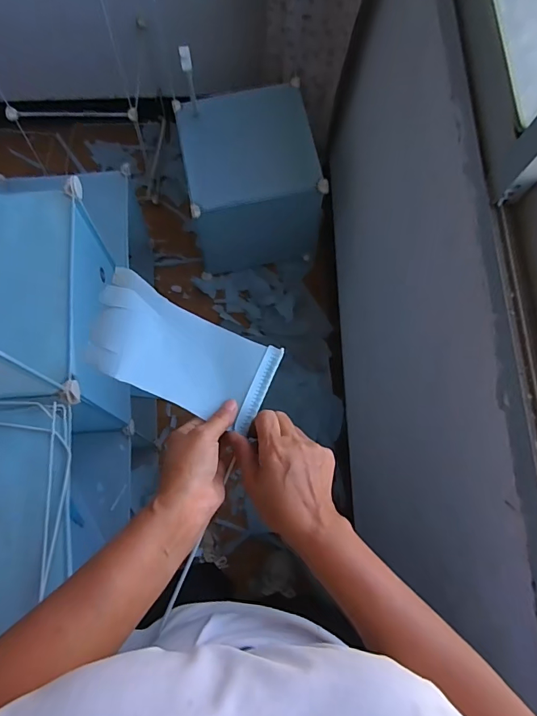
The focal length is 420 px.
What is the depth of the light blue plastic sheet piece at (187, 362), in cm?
40.8
